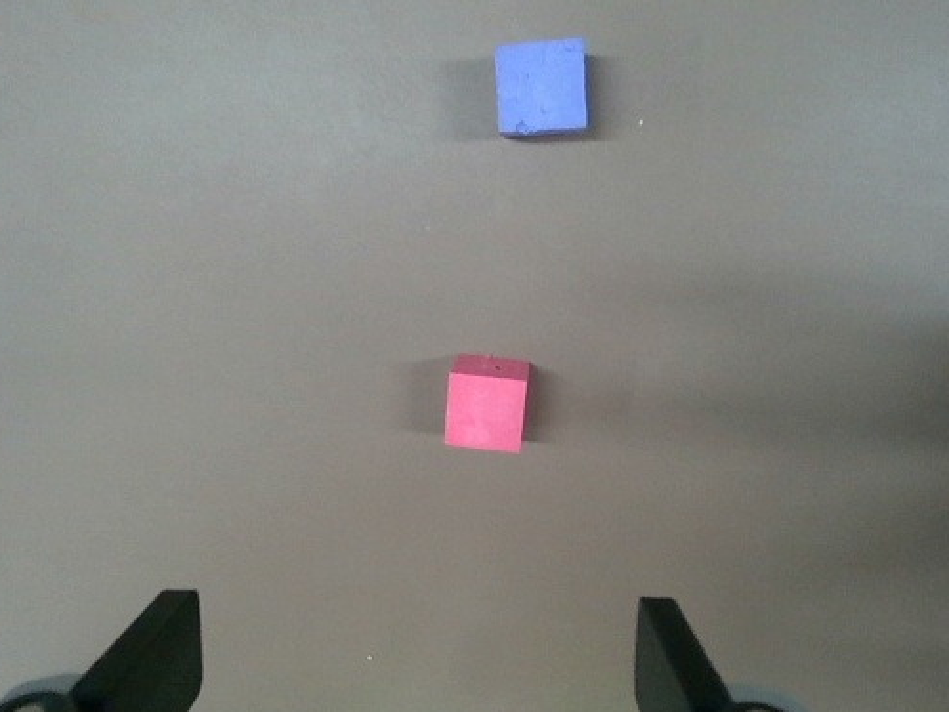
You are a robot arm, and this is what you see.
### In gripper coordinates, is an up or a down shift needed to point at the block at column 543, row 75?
up

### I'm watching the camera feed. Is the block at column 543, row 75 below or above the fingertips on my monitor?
above

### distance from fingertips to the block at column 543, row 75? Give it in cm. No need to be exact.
43 centimeters

